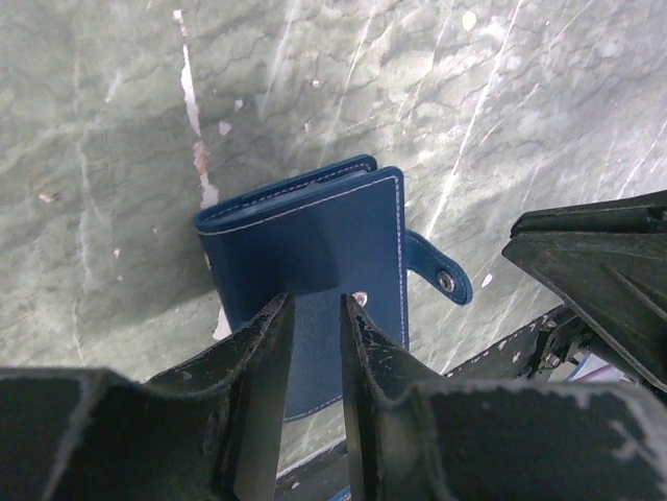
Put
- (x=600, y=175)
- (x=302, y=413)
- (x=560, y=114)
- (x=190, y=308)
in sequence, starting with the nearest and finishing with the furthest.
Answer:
(x=190, y=308), (x=302, y=413), (x=560, y=114), (x=600, y=175)

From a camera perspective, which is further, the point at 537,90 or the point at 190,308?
the point at 537,90

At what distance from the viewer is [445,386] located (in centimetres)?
3.2

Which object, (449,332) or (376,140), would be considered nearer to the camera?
(376,140)

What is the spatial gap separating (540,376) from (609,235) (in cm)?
29.4

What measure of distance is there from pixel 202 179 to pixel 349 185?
4.8cm

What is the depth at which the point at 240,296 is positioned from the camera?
13.9 centimetres

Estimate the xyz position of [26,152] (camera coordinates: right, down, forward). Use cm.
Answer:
(-8.0, -2.6, 10.5)

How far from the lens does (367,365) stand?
0.264 feet

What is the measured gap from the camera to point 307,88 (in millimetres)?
140

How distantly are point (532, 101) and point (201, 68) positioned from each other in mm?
172

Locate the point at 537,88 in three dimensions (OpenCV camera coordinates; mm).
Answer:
(106, -85, 210)

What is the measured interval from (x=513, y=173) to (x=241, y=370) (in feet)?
0.679

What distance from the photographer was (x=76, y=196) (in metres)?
0.116

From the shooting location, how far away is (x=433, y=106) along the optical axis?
0.176 m

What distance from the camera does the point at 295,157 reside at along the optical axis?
14.9 centimetres

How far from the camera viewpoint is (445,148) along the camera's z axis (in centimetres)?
19.1
